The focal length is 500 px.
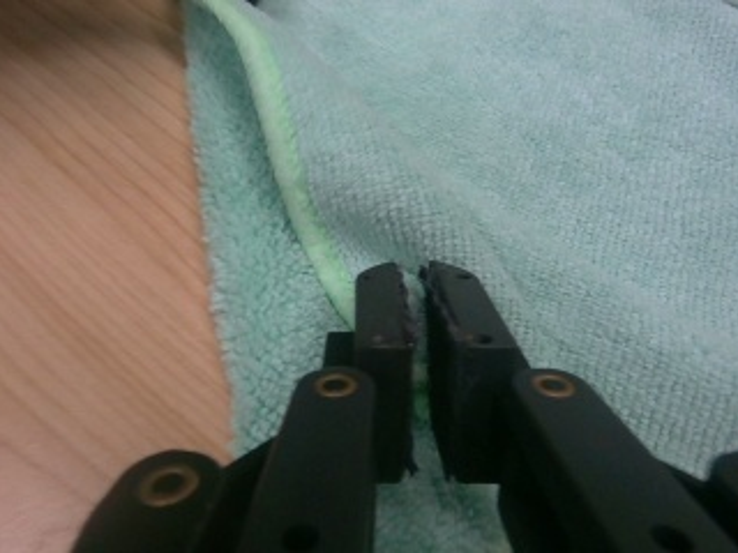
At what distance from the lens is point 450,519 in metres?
0.085

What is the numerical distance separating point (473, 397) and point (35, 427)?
0.103 meters

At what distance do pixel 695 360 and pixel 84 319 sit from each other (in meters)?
0.140

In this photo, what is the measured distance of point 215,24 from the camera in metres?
0.164

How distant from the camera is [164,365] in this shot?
0.122m

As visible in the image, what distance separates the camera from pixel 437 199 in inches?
4.47

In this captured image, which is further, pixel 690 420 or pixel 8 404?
pixel 8 404

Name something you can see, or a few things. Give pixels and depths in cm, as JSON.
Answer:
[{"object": "table", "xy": [31, 254], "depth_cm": 13.9}]

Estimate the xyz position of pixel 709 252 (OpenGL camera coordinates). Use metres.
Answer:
(0.082, 0.006, -0.120)

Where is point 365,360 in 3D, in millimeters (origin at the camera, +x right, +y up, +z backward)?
(0, -13, -75)

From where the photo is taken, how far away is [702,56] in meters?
0.165

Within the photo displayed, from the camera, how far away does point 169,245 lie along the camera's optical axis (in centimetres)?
13.8

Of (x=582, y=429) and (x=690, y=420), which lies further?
(x=690, y=420)

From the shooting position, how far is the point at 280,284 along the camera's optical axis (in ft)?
0.360

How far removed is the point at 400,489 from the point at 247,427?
0.030 meters

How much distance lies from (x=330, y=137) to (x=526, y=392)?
0.080 m

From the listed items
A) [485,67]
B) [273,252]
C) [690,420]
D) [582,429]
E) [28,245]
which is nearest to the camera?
[582,429]

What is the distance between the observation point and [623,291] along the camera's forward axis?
110 millimetres
